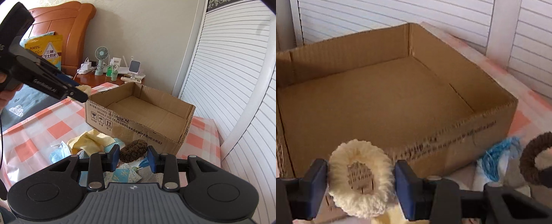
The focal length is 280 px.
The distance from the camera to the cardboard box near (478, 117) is 273 mm.
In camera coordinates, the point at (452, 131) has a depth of 262 mm.
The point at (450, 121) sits 364 mm from the camera.
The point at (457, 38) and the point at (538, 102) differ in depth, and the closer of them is the point at (538, 102).
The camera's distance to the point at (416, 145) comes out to 247 mm.
